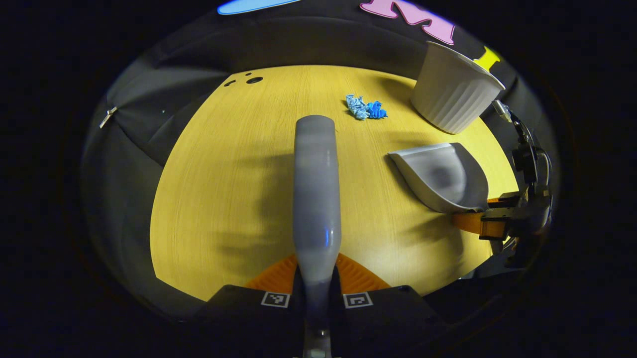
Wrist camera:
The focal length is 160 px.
distance from camera to the spot at (240, 216), in centimeters? Round it.
About 19 cm
distance from camera to the spot at (308, 214), in centimeters? Round it.
About 11 cm
distance from camera to the spot at (243, 208), in centimeters? Round it.
About 20 cm
distance from camera to the spot at (394, 274), in centimeters? Round it.
About 16 cm
distance from camera to the spot at (434, 239), in centimeters? Round it.
About 18 cm
distance from camera to the spot at (346, 153), in centimeters? Round it.
About 25 cm
Estimate how far the spot at (394, 274) lies from the spot at (287, 199) in the physical scene. Measure in centimeters. Round it.
About 19 cm
depth of the spot at (287, 199)
Measure in centimeters. Round it.
About 21 cm
